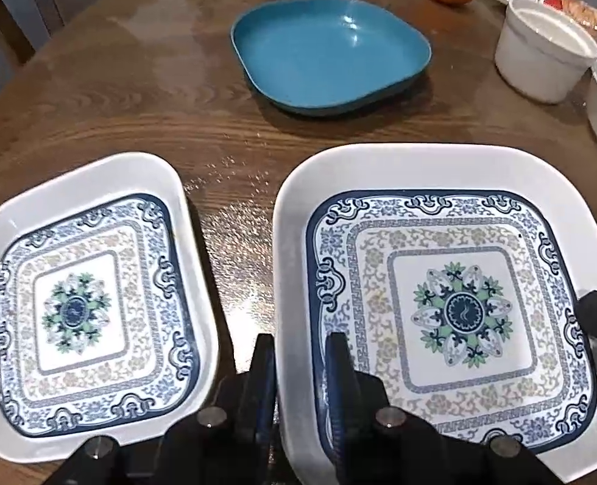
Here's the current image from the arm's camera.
Tell which is farther away: pixel x=483, y=404 or pixel x=33, y=295.
Pixel x=33, y=295
please estimate depth for pixel x=136, y=61
A rough figure will do.
10 in
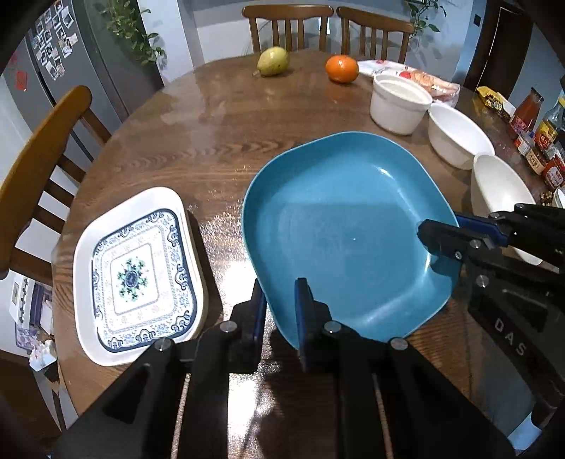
Tell which is farther away: pixel x=439, y=79 or pixel x=277, y=355.
Pixel x=439, y=79
please estimate depth for pixel x=406, y=170
A rough figure will do.
5 in
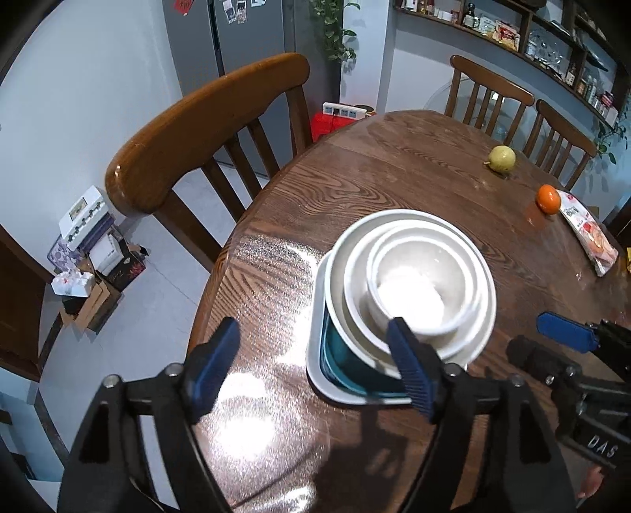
Tell which is farther away: pixel x=412, y=192 or pixel x=379, y=429.
Pixel x=412, y=192
please estimate depth for pixel x=257, y=349
A rough figure will do.
8 in
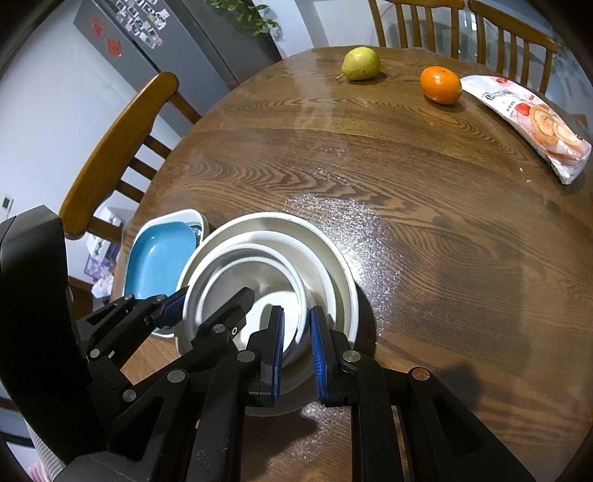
Tell which is farther away: pixel x=159, y=99 or pixel x=387, y=186.
Pixel x=159, y=99
please estimate depth for pixel x=436, y=278
A rough figure will do.
6 in
